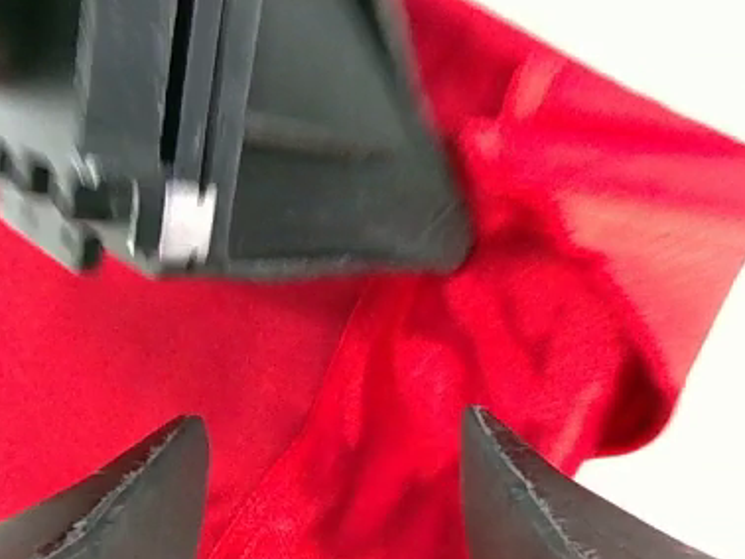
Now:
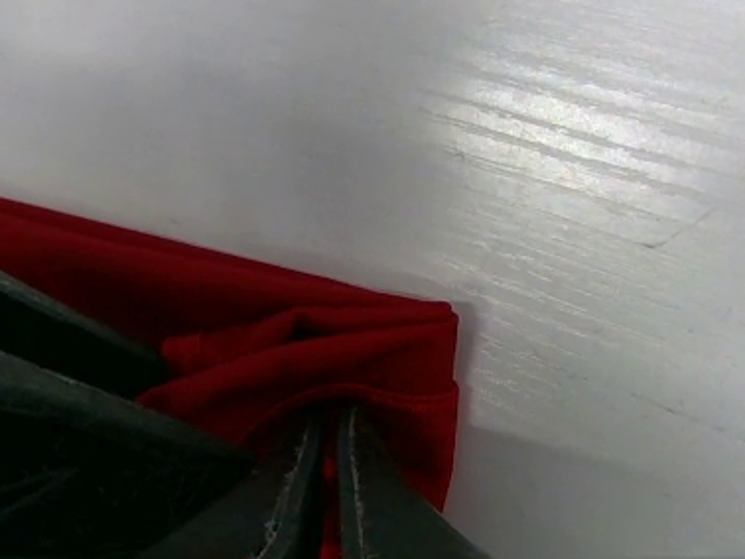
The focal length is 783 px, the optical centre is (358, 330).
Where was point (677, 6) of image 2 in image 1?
out of view
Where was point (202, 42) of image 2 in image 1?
out of view
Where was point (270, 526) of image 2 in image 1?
on the gripper
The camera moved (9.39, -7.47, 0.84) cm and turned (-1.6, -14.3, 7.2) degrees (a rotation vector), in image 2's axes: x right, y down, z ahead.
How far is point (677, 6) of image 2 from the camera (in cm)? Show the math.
Match in image 1: out of view, so can't triangulate
Estimated depth: about 12.0 cm
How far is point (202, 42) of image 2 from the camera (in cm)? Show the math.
Match in image 1: out of view, so can't triangulate
Estimated depth: about 15.9 cm
